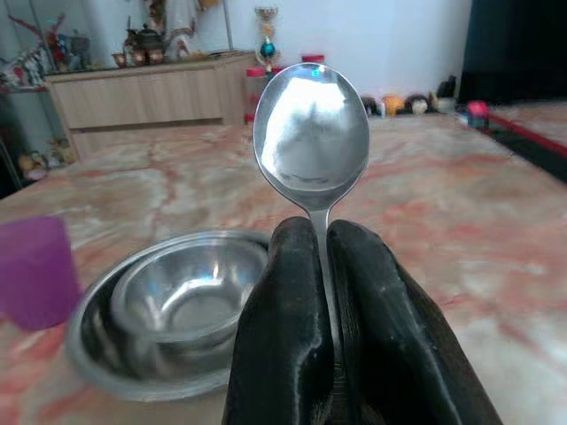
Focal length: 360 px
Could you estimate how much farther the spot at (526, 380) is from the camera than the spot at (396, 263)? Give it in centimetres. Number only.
13.6
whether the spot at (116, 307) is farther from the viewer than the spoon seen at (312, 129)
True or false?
True
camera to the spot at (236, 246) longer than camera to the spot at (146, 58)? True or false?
False
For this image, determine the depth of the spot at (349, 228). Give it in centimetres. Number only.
8.9
